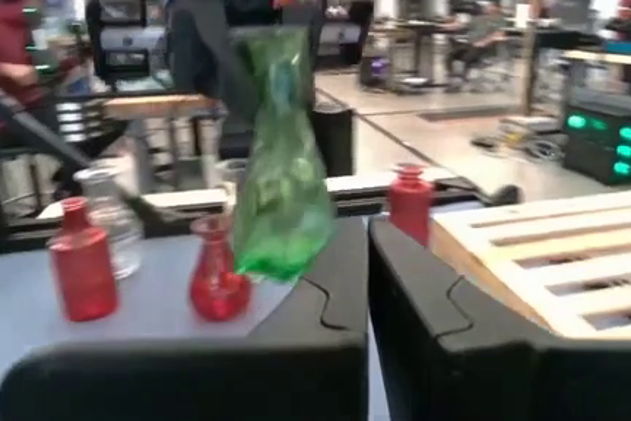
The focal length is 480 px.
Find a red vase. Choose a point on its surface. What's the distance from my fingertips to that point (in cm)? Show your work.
Where the fingertips would meet: at (359, 241), depth ≈ 10.9 cm
Red vase: at (219, 288), depth ≈ 49.0 cm
Ahead = object depth - fingertip depth = 49.0 - 10.9 = 38.1 cm
Right of the fingertips ≈ -10.7 cm
Down from the fingertips ≈ 11.4 cm
Distance = √(ahead² + right² + down²) = √(38.1² + (-10.7)² + 11.4²) = 41.2 cm
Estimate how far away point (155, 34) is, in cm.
28.2
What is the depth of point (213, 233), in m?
0.484
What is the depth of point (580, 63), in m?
3.650
